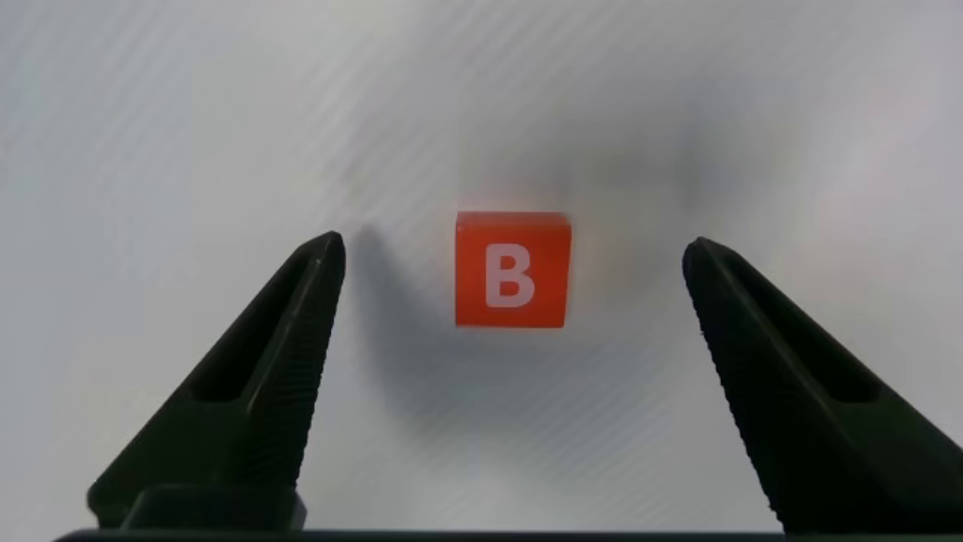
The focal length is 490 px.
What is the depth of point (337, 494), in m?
0.170
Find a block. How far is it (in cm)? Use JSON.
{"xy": [513, 246], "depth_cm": 12.7}
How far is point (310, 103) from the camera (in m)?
0.129
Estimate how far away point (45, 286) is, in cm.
14.6
